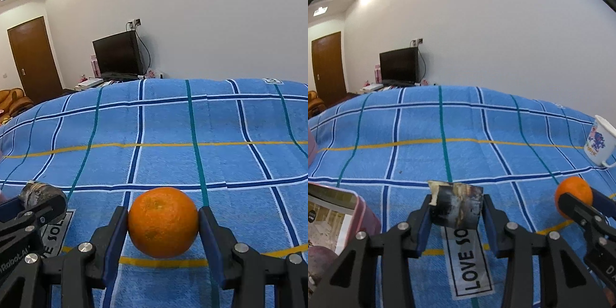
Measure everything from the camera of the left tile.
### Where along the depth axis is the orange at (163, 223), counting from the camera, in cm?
9.9

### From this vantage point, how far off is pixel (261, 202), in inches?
6.1

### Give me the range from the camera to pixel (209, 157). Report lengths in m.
0.223

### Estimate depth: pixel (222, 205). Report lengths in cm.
16.1

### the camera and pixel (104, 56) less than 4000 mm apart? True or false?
true

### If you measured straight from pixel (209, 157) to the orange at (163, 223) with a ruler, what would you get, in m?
0.143

